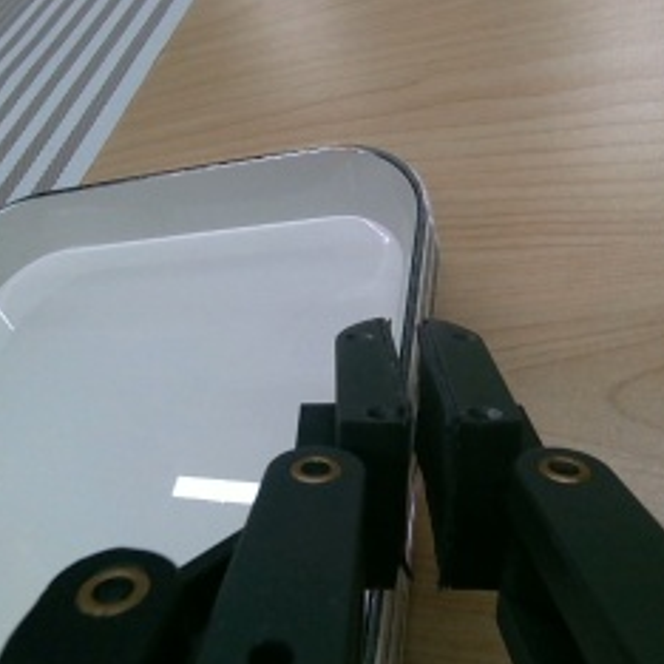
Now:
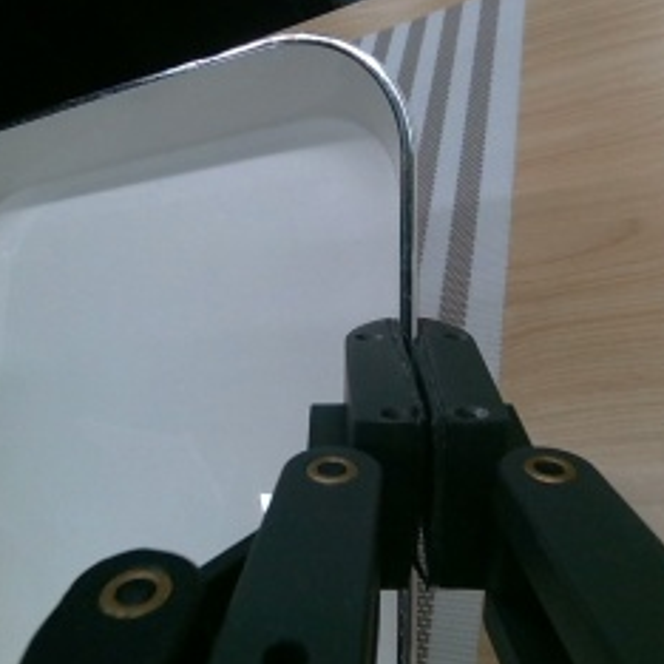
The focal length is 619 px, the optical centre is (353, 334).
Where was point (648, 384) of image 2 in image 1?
[225, 78]
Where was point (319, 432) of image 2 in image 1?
on the gripper
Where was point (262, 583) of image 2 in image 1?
on the gripper
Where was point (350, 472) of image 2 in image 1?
on the gripper
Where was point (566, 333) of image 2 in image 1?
[191, 60]
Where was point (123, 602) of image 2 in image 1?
on the gripper
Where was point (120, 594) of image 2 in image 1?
on the gripper
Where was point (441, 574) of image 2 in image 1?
on the gripper
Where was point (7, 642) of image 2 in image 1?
out of view
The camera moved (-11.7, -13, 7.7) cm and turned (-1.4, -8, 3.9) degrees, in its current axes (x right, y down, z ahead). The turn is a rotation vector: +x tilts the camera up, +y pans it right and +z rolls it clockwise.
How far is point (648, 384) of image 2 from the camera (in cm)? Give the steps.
In image 1: (225, 78)
Lens distortion: small
Without the rotation = (225, 78) rotated by (1.4, 8, -3.9) degrees = (295, 72)
Parallax in x = 295 - 648 = -353 px
Pixels from centre = 295 - 353 = -58 px
Depth = (focal length × move right - pixels from centre × move ahead) / parallax = (619 × (-11.7) - (-58) × 7.7) / (-353) = (-7242.3 - (-446.6)) / (-353) = -6795.7 / (-353) = 19.3 cm
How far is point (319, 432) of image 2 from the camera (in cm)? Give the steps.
In image 1: it moves with the camera, so can't triangulate
Depth by eye ≈ 8.3 cm
